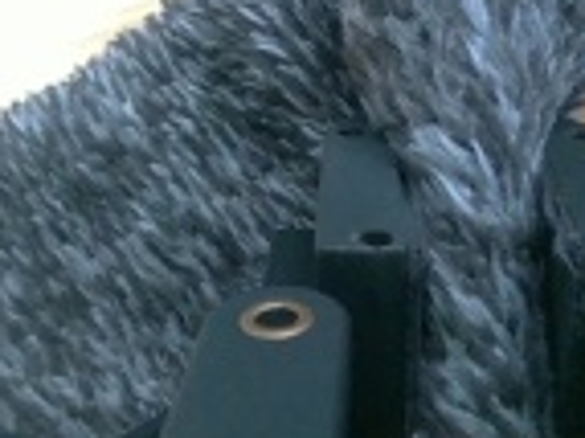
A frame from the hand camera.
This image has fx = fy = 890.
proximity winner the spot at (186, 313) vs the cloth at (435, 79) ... cloth at (435, 79)
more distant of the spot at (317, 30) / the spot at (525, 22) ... spot at (317, 30)
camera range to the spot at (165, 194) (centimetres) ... 13.0
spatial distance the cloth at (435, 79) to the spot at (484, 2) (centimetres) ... 1.1
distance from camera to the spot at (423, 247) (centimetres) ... 9.1
